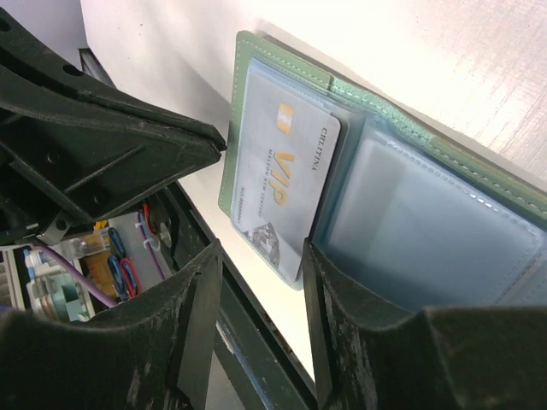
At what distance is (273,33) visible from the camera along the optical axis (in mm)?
149

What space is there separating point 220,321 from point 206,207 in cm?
12.0

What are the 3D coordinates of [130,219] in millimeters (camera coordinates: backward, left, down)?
(-574, 250, 22)

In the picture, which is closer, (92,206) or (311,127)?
(311,127)

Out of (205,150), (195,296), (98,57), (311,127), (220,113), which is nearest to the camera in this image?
(195,296)

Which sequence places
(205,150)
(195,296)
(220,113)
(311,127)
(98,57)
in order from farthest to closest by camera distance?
(98,57) > (220,113) > (205,150) > (311,127) > (195,296)

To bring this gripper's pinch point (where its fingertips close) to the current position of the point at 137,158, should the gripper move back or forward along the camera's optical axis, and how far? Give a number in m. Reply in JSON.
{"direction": "forward", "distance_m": 0.020}

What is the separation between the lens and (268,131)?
0.484 feet

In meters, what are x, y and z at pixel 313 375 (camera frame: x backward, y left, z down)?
(-0.205, -0.023, 0.104)

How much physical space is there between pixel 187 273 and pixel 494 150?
3.78 inches

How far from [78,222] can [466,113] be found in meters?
0.189

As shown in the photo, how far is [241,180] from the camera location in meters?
0.177

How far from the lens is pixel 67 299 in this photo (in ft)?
6.603

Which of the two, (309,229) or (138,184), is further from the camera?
(138,184)

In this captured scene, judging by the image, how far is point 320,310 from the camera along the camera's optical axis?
0.311 ft

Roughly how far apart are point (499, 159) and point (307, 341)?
150mm

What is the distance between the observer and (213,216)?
0.265 meters

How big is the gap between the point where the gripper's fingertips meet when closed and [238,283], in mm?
132

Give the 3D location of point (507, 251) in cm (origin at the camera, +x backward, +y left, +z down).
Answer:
(-8.5, -5.9, 1.1)

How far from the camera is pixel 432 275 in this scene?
0.103 meters

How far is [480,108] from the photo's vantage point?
8.9cm

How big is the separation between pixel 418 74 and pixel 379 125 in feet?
0.060

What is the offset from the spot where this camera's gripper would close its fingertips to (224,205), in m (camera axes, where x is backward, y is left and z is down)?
(-0.061, 0.026, -0.021)

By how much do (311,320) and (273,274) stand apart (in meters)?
0.089

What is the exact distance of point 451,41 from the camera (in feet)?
0.297

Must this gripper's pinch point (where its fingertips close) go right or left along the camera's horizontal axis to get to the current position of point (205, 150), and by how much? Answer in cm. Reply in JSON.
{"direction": "left", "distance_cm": 2.9}

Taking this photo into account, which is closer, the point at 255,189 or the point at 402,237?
the point at 402,237
